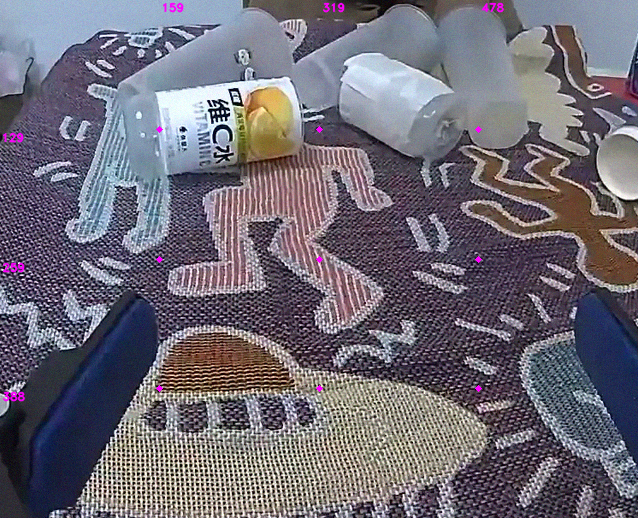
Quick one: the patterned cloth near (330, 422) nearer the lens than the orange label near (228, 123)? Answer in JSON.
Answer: {"estimate": true}
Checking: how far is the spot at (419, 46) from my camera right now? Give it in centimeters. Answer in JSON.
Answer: {"estimate_cm": 49.9}
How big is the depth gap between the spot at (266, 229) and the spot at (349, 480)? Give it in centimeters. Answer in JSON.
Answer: {"estimate_cm": 13.0}
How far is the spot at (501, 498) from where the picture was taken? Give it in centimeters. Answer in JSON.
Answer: {"estimate_cm": 21.4}
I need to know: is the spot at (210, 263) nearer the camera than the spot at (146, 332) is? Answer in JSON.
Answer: {"estimate": false}
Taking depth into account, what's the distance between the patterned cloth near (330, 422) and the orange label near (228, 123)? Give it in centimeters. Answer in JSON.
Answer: {"estimate_cm": 22.3}
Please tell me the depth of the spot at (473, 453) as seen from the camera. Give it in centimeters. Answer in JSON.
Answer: {"estimate_cm": 23.4}
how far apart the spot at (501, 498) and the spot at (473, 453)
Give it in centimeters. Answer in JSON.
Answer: {"estimate_cm": 2.8}
